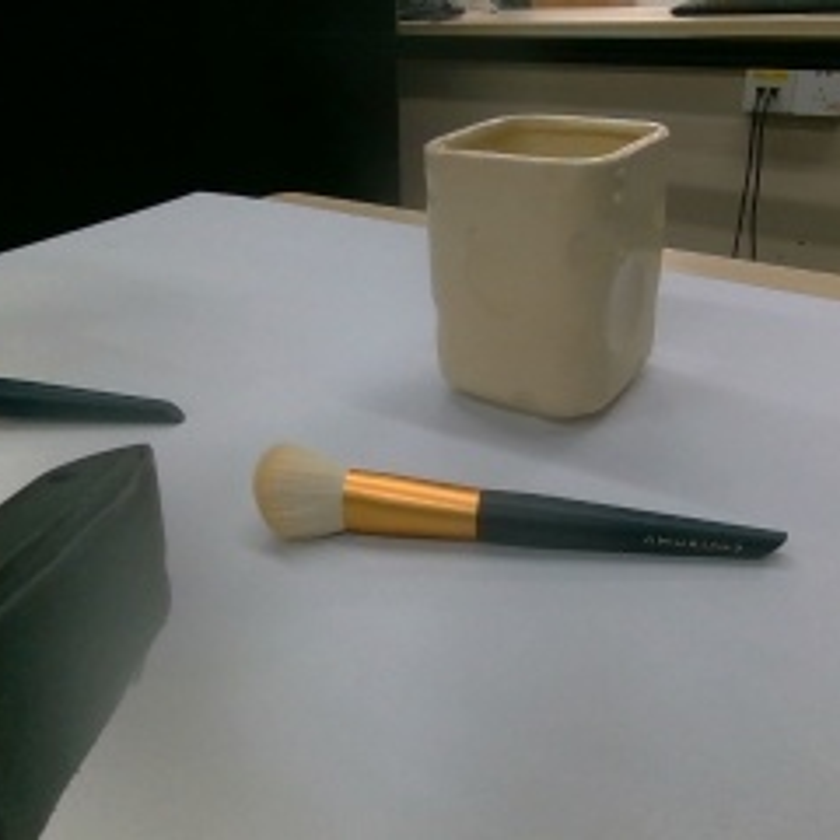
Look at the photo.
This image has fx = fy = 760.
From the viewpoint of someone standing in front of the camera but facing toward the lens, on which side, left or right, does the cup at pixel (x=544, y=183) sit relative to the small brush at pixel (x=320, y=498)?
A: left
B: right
A
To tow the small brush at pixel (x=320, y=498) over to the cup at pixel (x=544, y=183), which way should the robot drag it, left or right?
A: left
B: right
B
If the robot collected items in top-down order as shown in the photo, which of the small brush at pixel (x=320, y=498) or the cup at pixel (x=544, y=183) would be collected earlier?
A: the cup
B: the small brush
A
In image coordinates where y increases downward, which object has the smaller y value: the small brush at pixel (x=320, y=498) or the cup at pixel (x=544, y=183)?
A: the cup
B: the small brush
A
